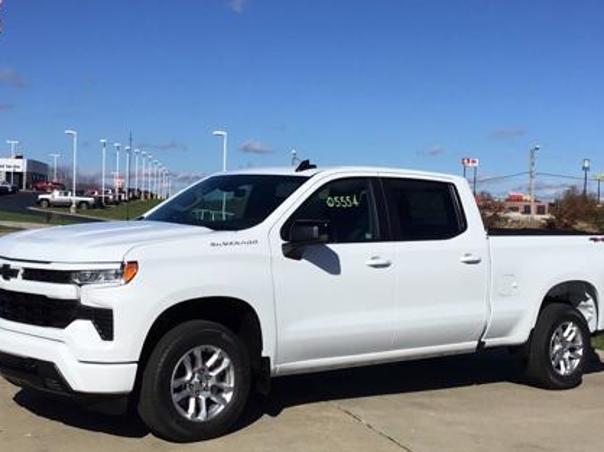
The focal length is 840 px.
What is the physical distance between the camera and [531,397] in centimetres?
731

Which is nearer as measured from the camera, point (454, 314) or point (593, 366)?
point (454, 314)

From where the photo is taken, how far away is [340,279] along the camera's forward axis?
6.17 meters

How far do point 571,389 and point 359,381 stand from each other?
6.51ft

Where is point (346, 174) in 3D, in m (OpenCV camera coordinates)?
(0.34, -0.40, 6.52)

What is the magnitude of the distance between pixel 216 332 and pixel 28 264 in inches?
50.3

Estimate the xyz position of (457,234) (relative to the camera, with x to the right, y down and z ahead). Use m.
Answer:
(1.28, 0.07, 6.97)

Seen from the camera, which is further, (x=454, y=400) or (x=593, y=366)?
(x=593, y=366)

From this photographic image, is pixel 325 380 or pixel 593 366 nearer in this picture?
pixel 325 380

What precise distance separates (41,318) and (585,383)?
5.23 m

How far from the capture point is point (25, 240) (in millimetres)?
5716

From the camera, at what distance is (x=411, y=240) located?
6654 mm

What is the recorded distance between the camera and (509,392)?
7.48 m

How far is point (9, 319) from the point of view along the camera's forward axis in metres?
5.64

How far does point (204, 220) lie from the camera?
6392 mm

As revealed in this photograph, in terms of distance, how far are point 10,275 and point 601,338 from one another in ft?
24.5

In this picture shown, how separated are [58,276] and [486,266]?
11.7 feet

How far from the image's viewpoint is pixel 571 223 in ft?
186

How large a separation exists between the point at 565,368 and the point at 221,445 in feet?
11.9

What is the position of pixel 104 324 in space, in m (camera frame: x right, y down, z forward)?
(-1.20, 0.60, 5.16)

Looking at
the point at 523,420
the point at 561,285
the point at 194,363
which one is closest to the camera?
the point at 194,363

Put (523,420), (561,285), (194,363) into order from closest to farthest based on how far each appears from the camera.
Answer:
(194,363) < (523,420) < (561,285)

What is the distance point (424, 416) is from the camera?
21.0ft
